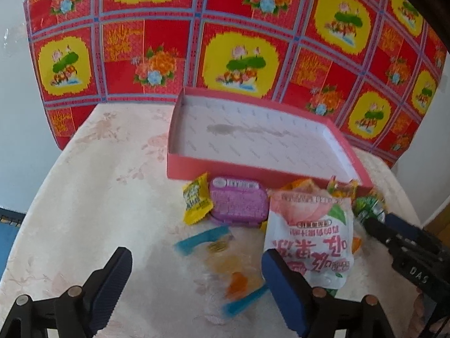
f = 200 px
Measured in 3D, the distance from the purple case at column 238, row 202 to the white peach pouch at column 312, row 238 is 2.9 inches.
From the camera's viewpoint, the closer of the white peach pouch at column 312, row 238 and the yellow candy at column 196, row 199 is the white peach pouch.
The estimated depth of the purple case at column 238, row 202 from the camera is 6.8 inches.
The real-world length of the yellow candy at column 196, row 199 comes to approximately 1.5 inches.
